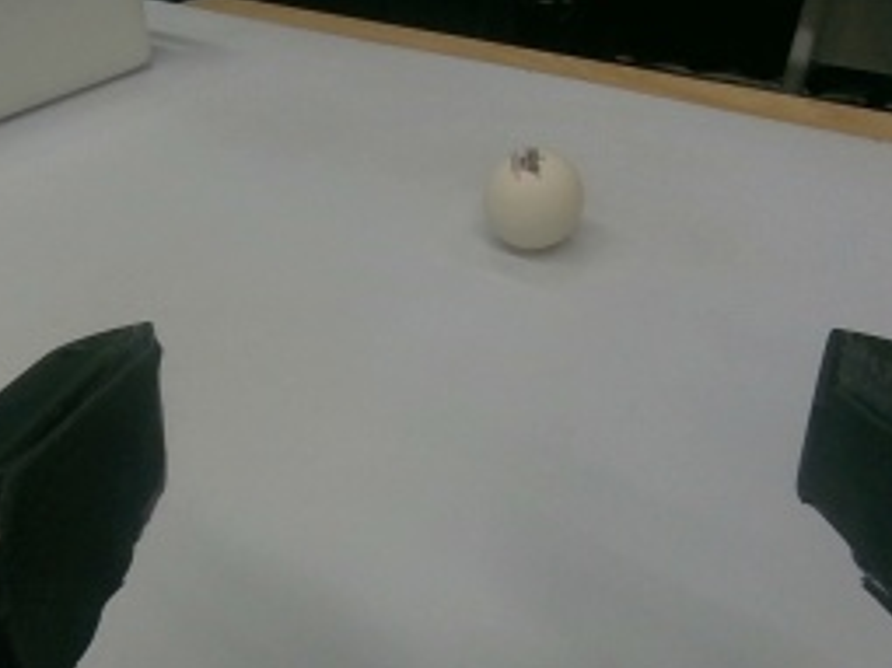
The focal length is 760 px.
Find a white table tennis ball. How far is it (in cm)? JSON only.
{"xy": [536, 194], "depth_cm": 29.0}
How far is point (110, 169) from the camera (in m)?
0.390
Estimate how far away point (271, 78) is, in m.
0.490
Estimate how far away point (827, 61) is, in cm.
161.7
